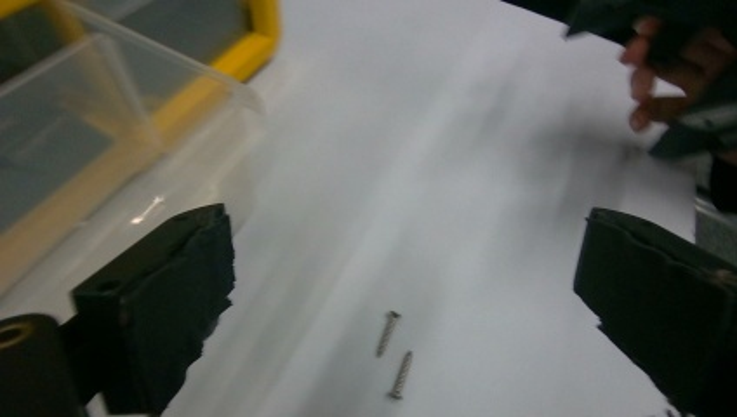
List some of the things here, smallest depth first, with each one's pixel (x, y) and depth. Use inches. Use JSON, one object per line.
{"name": "clear plastic container", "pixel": [115, 134], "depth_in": 7.4}
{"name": "silver metal screw", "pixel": [405, 365], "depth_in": 7.7}
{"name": "silver metal screw", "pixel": [393, 317], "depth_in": 8.2}

